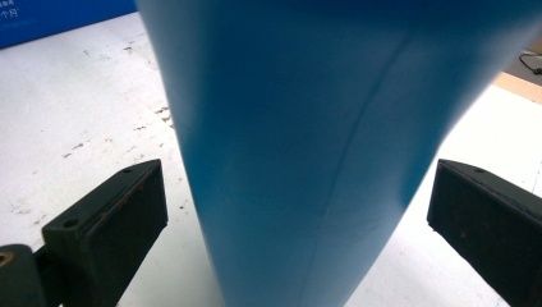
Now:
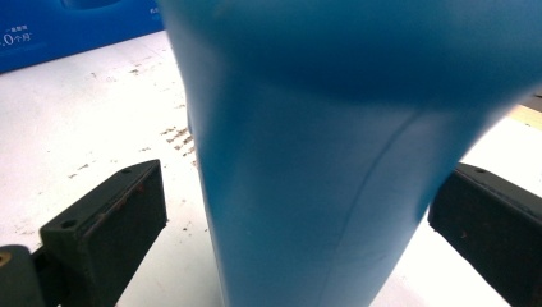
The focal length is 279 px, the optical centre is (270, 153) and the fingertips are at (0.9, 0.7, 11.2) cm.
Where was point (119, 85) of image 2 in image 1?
[112, 62]
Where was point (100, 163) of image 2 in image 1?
[95, 142]
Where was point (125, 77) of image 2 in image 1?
[119, 54]
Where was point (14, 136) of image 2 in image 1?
[7, 115]
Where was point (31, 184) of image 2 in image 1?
[25, 164]
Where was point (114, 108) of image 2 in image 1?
[108, 86]
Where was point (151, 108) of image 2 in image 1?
[146, 86]
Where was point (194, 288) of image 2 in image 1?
[191, 264]
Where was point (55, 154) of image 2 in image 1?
[49, 133]
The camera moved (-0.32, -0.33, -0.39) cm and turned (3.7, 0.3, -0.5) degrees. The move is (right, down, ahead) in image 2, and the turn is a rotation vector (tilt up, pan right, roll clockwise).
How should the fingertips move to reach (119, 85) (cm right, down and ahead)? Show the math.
In image 1: (112, 62)
Lens distortion: small
With the camera's turn undone = (112, 62) rotated by (-3.7, -0.3, 0.5) degrees = (114, 80)
Shift in x = 114 - 119 = -5 px, too small to triangulate
Depth by eye ~ 29.1 cm
Right of the camera ~ -15.9 cm
Down from the camera ~ -7.2 cm
Offset = (right, down, depth) - fingertips = (-15.9, -7.2, 29.1) - (0.9, 0.7, 11.2) = (-16.8, -7.9, 17.9) cm
If I closed now, would that point be between the fingertips? no
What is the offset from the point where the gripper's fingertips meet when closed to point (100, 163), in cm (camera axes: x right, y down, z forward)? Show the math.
In image 1: (95, 142)
Lens distortion: small
With the camera's turn undone = (95, 142) rotated by (-3.7, -0.3, 0.5) degrees = (93, 158)
Shift in x = 93 - 100 = -7 px, too small to triangulate
Depth by eye ~ 21.3 cm
Right of the camera = (x - centre x) * depth / focal length = (100 - 270) * 21.3 / 279 = -13.0 cm
Down from the camera = (y - centre y) * depth / focal length = (163 - 153) * 21.3 / 279 = 0.8 cm
Offset = (right, down, depth) - fingertips = (-13.0, 0.8, 21.3) - (0.9, 0.7, 11.2) = (-13.9, 0.1, 10.1) cm
If I closed now, would that point be between the fingertips? no
